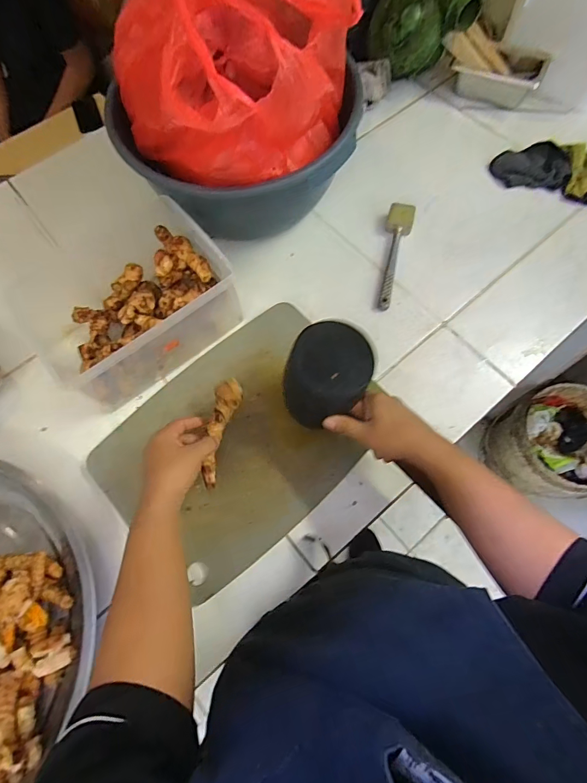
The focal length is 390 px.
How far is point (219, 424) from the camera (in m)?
0.505
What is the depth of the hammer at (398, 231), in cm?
66.1
